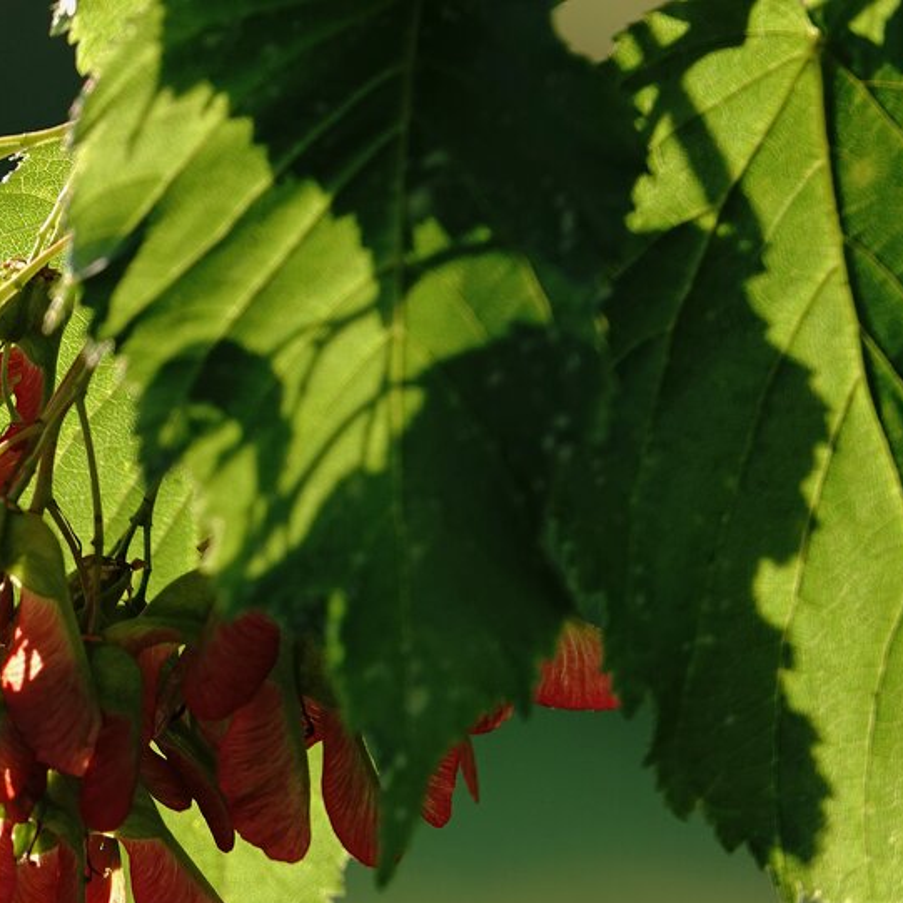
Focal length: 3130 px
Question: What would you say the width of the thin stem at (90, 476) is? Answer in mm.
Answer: 1 millimetre

